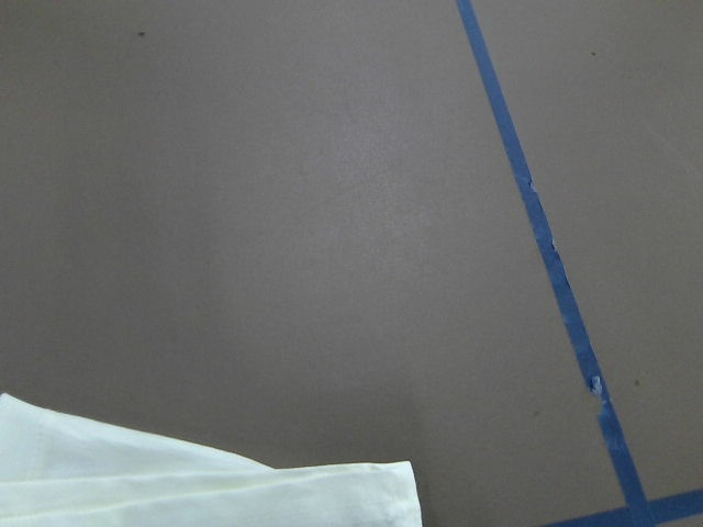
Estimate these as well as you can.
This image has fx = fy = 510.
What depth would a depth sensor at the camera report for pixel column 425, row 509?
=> around 0.228 m
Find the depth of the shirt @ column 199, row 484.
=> around 0.224 m
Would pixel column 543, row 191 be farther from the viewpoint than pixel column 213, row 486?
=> yes
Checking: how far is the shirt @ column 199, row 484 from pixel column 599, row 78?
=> around 0.331 m
